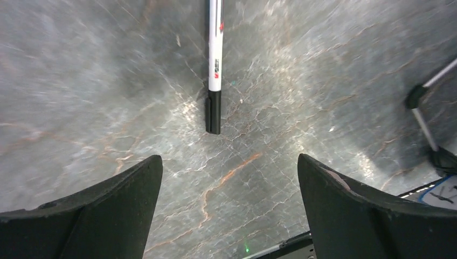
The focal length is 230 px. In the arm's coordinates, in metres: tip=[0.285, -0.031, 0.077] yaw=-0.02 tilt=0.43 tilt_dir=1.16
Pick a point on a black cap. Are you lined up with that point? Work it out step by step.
Black cap: at (214, 113)
Going straight down, the gripper lands at: (217, 118)
Gap right in the image ~ -0.002 m
Gap up in the image ~ 0.005 m
Image right, in the arm's axes = (cos(yaw), sin(yaw)) = (cos(-0.02), sin(-0.02)) = (1.000, -0.020)
Image up, in the arm's axes = (-sin(yaw), cos(yaw)) = (0.020, 1.000)
Move = gap right * image right + gap up * image up = -0.002 * (1.000, -0.020) + 0.005 * (0.020, 1.000) = (-0.002, 0.005) m
Goal = tip + move = (0.285, -0.031) + (-0.002, 0.005) = (0.283, -0.026) m
Length of the move = sqrt((-0.002)**2 + 0.005**2) = 0.005 m
Lined up (within 0.02 m)? 0.005 < 0.02, so yes
